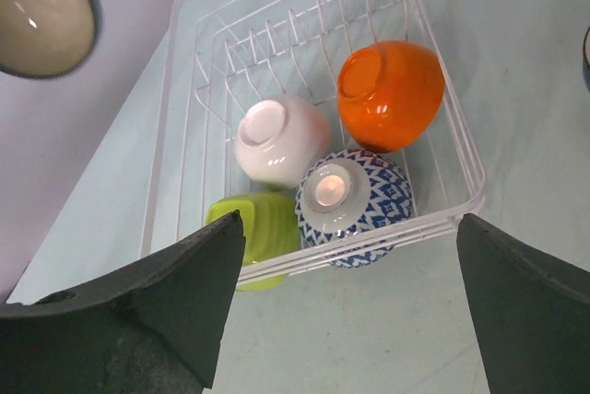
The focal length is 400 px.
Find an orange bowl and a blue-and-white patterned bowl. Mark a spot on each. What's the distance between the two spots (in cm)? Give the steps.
Orange bowl: pixel (389, 81), depth ≈ 35.1 cm
Blue-and-white patterned bowl: pixel (354, 195), depth ≈ 33.6 cm
Gap across the image ≈ 10.4 cm
Depth gap = 35.1 − 33.6 = 1.5 cm
Straight-line distance = √(gap across the image² + depth gap²) = √(10.4² + 1.5²) = 10.5 cm
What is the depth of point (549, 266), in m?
0.09
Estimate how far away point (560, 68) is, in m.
0.39
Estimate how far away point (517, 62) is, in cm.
41.0
